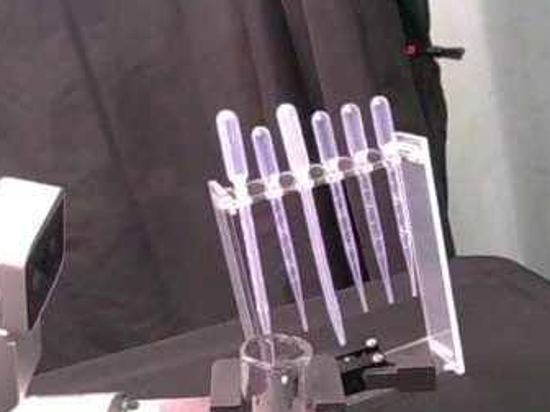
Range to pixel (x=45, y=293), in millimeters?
240 mm from the camera.
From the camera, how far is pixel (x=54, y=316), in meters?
I'd say 1.217 m.
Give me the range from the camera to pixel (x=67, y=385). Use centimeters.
Approximately 63.8 cm.
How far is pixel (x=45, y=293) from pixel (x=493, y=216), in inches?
Close to 48.8 in.
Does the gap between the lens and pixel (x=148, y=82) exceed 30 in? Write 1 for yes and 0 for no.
1
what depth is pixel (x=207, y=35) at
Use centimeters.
Depth: 103.5 cm.
